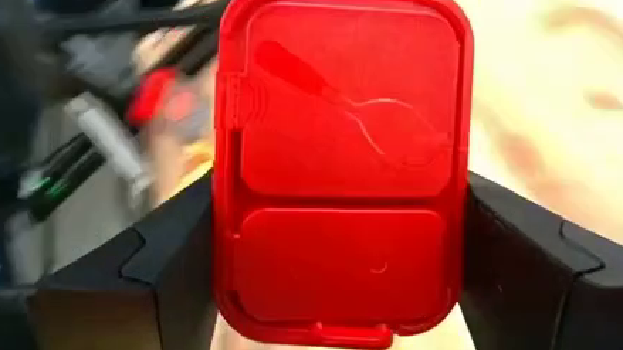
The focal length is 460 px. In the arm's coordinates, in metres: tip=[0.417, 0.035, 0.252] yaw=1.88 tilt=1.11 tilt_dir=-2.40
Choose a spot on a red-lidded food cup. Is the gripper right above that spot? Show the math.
Red-lidded food cup: at (341, 179)
Going straight down, the gripper lands at: (342, 190)
Error right in the picture ≈ 0.013 m
Error up in the picture ≈ -0.007 m (measured parallel to the ground, though from here the point appears above the landing spot)
Picture right, in the arm's axes = (cos(yaw), sin(yaw)) = (cos(1.88), sin(1.88)) = (-0.304, 0.953)
Picture up, in the arm's axes = (-sin(yaw), cos(yaw)) = (-0.953, -0.304)
Move = error right × picture right + error up × picture up = 0.013 × (-0.304, 0.953) + (-0.007) × (-0.953, -0.304) = (0.003, 0.015) m
New position = tip + move = (0.417, 0.035) + (0.003, 0.015) = (0.420, 0.050) m
Length of the move = √(0.003² + 0.015²) = 0.015 m
Lined up (within 0.02 m)? 0.015 < 0.02, so yes
